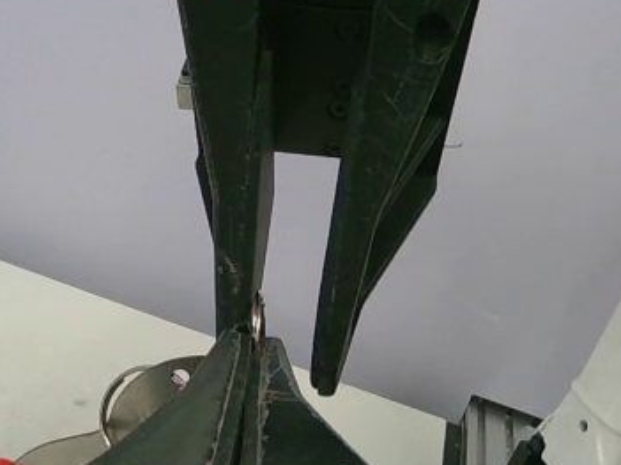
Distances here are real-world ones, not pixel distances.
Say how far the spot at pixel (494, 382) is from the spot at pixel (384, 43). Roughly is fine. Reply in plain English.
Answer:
approx 67 cm
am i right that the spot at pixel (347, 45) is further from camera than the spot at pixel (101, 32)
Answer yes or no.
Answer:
No
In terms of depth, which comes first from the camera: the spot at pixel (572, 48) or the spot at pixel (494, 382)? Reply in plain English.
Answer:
The spot at pixel (572, 48) is in front.
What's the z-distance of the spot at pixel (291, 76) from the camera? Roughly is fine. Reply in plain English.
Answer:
About 16 cm from the camera.
